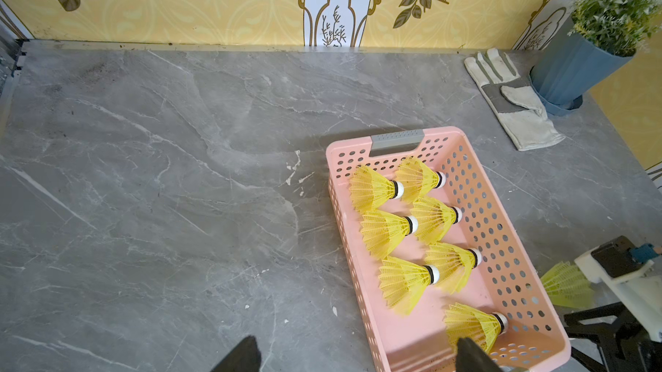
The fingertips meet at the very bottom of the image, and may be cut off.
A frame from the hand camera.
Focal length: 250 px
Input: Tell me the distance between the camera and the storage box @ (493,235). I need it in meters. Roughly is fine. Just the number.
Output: 0.34
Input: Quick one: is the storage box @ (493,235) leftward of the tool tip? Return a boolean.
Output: false
